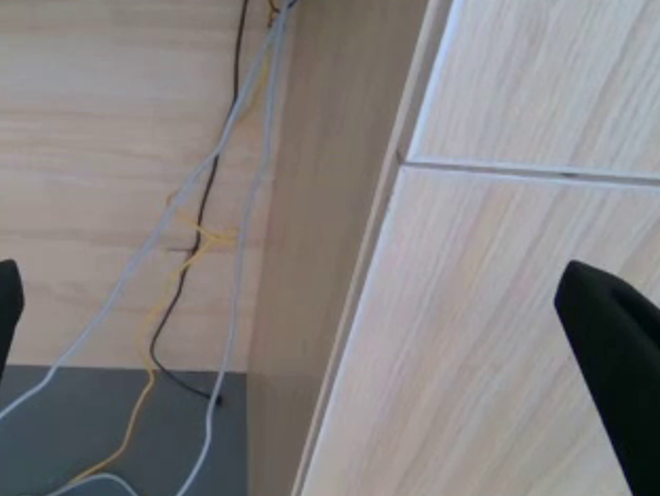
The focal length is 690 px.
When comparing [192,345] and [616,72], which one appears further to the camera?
[192,345]

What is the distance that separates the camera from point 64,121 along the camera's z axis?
3.045ft

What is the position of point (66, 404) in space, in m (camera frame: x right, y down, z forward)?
(-0.448, 0.269, 1.166)

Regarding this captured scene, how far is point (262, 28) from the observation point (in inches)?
34.05

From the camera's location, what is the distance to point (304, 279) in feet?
2.153

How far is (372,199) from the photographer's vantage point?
0.419m

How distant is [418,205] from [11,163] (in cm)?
73.1

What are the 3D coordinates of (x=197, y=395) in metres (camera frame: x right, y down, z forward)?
(-0.232, 0.262, 1.218)

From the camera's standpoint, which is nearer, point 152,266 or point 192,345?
point 152,266

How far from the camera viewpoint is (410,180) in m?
0.405

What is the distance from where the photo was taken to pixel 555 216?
1.412 feet

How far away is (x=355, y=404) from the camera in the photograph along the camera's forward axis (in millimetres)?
542

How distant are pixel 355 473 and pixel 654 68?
1.273 ft

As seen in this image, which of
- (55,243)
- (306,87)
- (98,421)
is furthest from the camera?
(98,421)

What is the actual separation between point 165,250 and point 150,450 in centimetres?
33.6

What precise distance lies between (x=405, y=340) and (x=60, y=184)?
0.671m

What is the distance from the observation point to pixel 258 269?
43.48 inches
